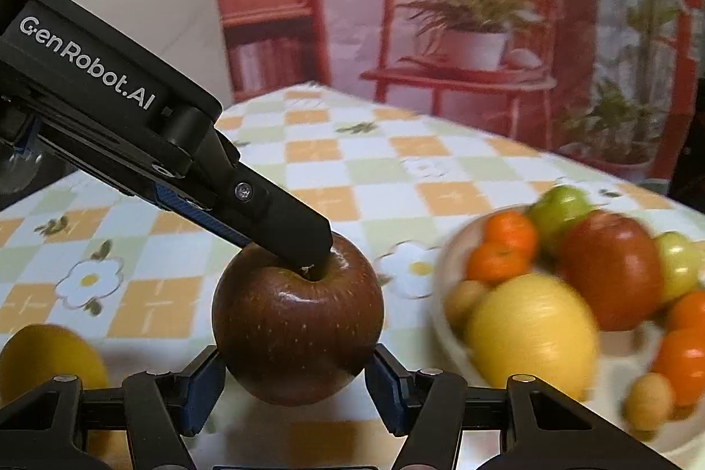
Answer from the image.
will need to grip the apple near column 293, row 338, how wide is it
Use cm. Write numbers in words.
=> five centimetres
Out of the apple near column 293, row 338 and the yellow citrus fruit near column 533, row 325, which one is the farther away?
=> the yellow citrus fruit
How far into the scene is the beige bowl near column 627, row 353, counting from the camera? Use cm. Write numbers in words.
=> seventeen centimetres
